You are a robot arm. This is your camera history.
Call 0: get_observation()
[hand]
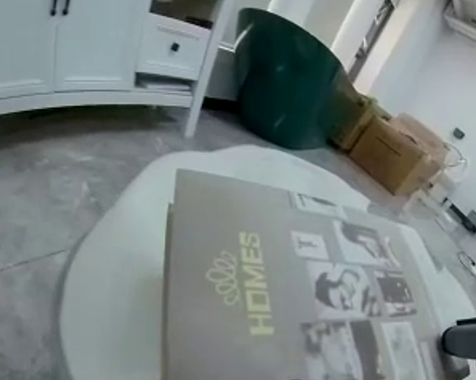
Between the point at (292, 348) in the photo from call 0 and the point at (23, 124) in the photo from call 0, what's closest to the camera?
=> The point at (292, 348) in the photo from call 0.
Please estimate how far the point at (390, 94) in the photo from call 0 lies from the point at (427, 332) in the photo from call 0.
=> 367.5 centimetres.
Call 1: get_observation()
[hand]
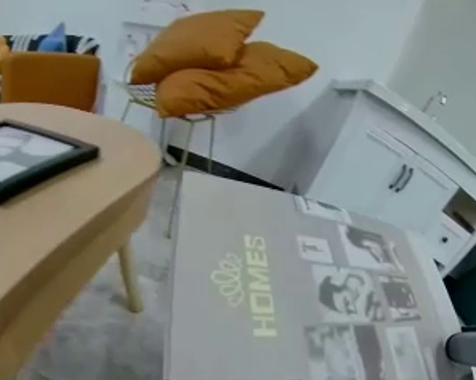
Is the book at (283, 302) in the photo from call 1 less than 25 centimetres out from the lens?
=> Yes.
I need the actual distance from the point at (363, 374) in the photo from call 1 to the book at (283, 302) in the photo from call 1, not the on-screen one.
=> 6.1 centimetres.
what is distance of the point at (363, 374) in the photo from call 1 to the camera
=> 9.3 centimetres.
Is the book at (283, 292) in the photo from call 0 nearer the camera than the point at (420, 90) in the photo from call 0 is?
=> Yes.
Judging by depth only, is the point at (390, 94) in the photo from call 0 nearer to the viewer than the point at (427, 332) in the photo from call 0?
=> No.
